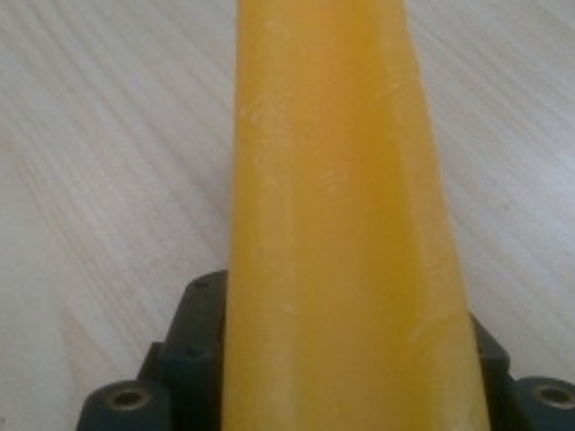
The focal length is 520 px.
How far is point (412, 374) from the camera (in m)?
0.067
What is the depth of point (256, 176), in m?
0.079
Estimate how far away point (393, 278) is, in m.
0.072
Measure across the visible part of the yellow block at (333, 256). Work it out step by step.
Real size ≈ 3.2 cm
Opposite edges: (232, 256), (455, 256)
Apparent size = 455 − 232 = 223 px
